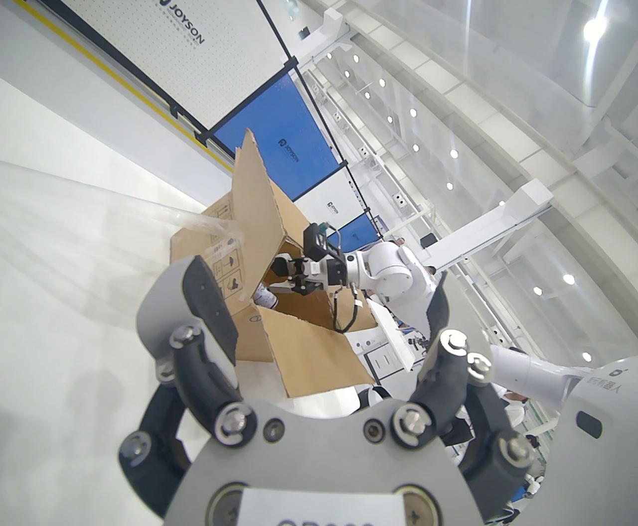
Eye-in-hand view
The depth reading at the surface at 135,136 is 1.50 m.
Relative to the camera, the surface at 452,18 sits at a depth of 4.51 m.
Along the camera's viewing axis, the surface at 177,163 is 1.78 m out.
